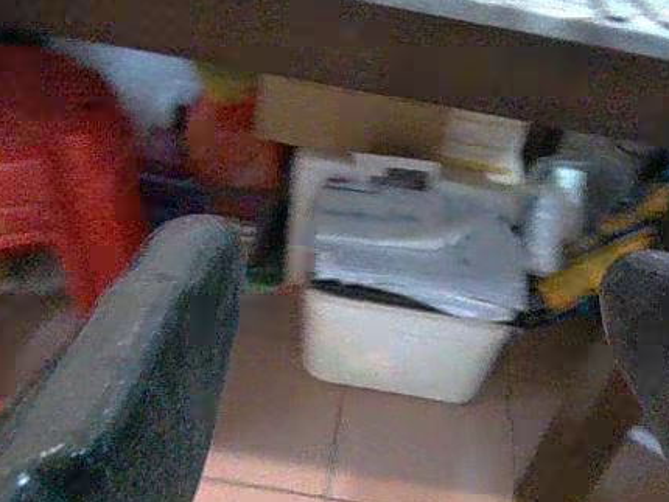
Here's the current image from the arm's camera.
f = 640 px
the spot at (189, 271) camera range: 81 mm
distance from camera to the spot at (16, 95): 805 mm
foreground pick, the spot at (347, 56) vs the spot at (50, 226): the spot at (347, 56)
